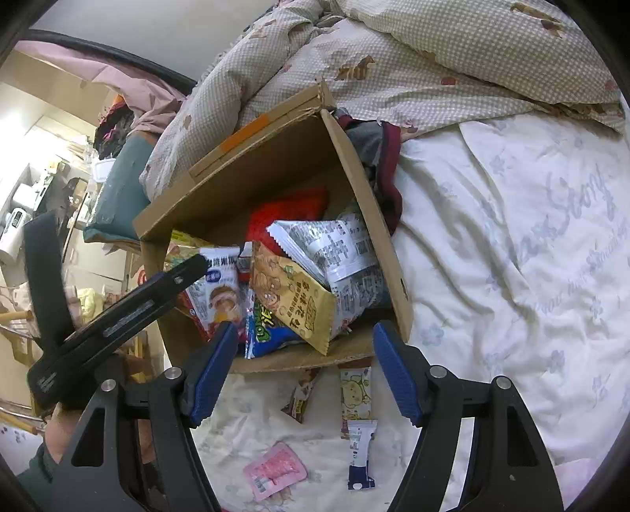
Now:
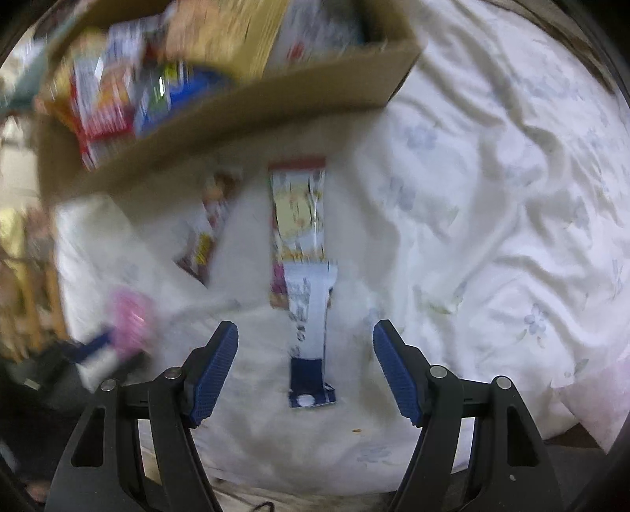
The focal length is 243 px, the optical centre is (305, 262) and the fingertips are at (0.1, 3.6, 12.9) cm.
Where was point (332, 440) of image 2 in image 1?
[372, 507]
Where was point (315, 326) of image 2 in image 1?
[363, 451]
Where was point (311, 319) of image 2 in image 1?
[360, 448]
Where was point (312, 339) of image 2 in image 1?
[361, 457]
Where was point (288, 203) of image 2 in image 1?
[350, 388]
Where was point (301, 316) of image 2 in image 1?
[355, 446]
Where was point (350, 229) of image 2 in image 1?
[386, 400]
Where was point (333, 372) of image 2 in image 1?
[374, 471]
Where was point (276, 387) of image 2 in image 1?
[342, 478]
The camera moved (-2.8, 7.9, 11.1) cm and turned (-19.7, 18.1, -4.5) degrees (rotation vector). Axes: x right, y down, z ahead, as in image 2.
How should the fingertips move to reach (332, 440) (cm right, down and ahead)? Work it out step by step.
Match in image 1: (372, 507)
Lens distortion: too large to triangulate
Estimated depth: about 13.4 cm
Right of the camera: about 1.9 cm
Down from the camera: about 12.3 cm
From the fingertips = (right, down, depth) - fingertips = (1.9, 12.3, 13.4) - (0.1, 3.6, 12.9) = (1.8, 8.7, 0.5) cm
Between the fingers? no
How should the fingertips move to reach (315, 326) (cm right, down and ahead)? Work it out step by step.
Match in image 1: (363, 451)
Lens distortion: too large to triangulate
Estimated depth: about 13.0 cm
Right of the camera = (x - centre x) * depth / focal length = (315 - 305) * 13.0 / 243 = 0.5 cm
Down from the camera = (y - centre y) * depth / focal length = (326 - 262) * 13.0 / 243 = 3.4 cm
From the fingertips = (right, down, depth) - fingertips = (0.5, 3.4, 13.0) - (0.1, 3.6, 12.9) = (0.4, -0.2, 0.1) cm
Between the fingers? yes
